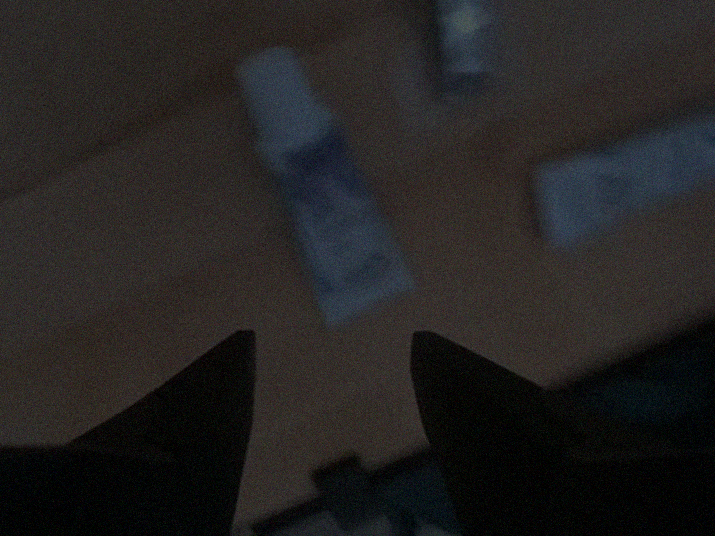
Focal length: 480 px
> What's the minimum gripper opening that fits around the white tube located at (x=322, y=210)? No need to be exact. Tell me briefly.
26 millimetres wide.
